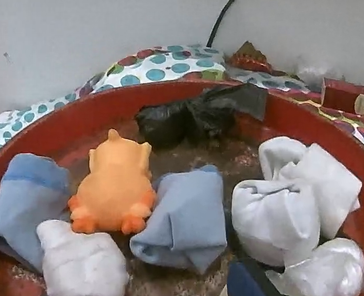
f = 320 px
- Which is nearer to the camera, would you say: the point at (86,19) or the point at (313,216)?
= point at (313,216)
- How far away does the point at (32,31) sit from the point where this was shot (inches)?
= 22.6
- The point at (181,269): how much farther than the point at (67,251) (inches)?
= 1.4
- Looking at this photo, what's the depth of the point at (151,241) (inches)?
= 6.9
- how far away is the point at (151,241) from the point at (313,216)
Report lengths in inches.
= 3.8
